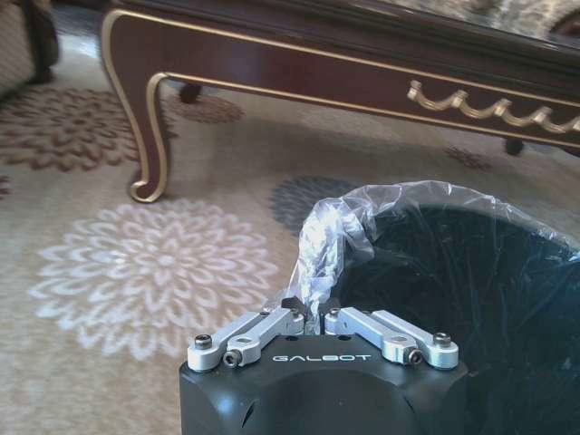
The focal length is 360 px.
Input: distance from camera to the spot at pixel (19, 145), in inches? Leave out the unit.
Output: 36.9
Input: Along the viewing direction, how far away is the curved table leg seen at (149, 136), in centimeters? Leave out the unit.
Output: 76.0
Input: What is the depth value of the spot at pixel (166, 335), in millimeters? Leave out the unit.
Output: 595
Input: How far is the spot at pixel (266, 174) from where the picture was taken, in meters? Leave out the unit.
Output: 1.083
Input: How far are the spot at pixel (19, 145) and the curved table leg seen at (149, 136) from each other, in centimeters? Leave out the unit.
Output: 45.4
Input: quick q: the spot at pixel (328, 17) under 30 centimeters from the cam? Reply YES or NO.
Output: NO
